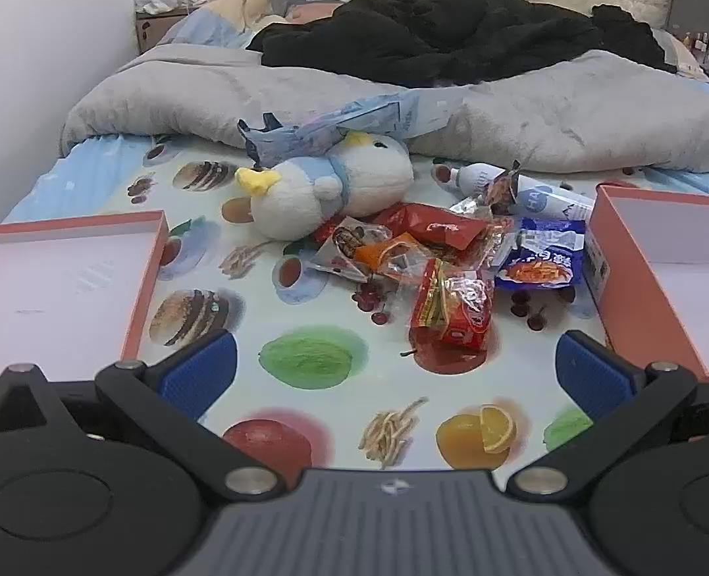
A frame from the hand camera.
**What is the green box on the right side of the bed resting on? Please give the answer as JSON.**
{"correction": "the box on the right is orange-pink, not green", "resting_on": "the printed sheet"}

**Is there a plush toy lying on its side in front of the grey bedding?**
Yes, there is.

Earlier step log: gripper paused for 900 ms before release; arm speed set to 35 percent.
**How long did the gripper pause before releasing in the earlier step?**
The gripper paused for 900 ms before releasing.

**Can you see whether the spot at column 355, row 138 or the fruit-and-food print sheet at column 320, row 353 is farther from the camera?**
the spot at column 355, row 138

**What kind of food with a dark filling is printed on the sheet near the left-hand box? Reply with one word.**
Burger

